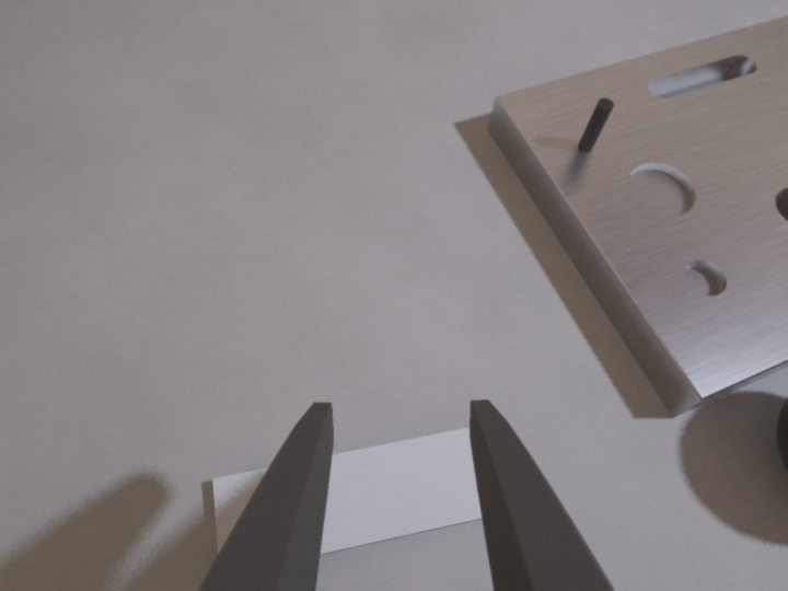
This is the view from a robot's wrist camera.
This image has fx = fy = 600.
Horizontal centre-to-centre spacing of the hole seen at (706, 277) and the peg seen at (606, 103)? 5.9 centimeters
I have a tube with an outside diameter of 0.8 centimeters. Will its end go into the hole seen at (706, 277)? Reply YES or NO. YES
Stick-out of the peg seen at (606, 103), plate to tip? 2.0 centimeters
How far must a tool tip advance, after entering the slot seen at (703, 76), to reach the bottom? 1.0 centimeters
